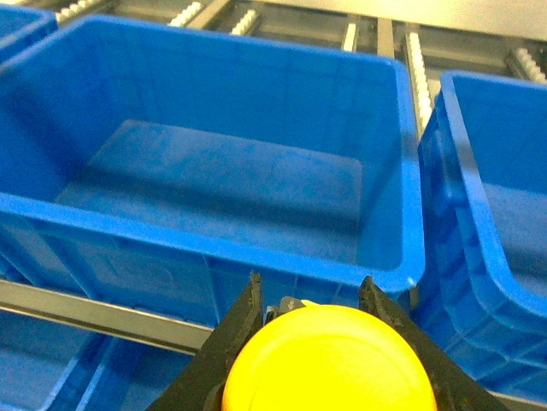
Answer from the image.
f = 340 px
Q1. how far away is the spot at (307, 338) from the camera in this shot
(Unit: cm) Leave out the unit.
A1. 6.7

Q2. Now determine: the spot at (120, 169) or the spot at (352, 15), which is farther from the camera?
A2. spot at (352, 15)

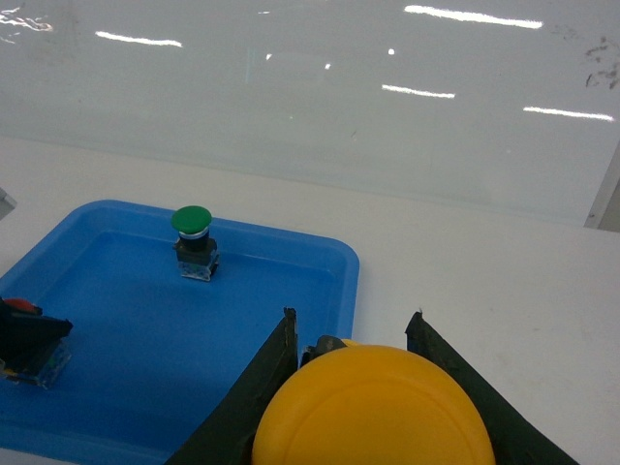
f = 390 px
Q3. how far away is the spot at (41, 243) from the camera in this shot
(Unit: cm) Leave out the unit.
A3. 39.0

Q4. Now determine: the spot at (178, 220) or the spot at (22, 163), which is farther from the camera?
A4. spot at (22, 163)

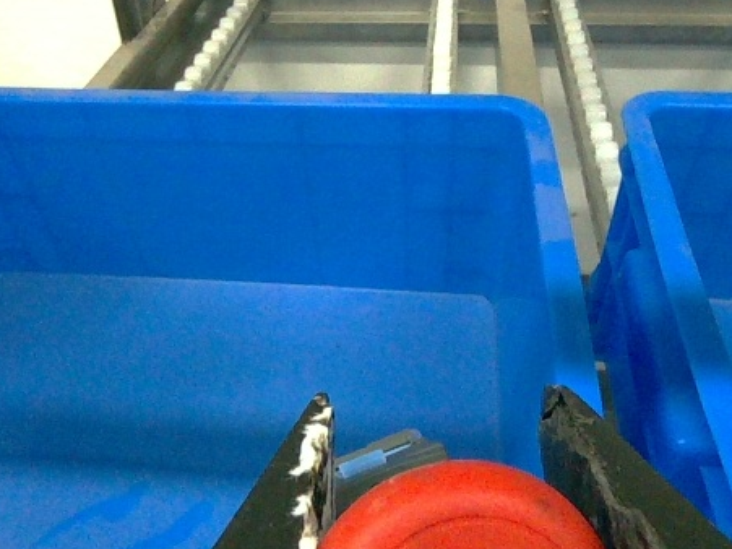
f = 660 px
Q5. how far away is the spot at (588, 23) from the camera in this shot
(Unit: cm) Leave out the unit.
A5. 92.8

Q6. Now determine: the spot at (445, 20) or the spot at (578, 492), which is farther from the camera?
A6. spot at (445, 20)

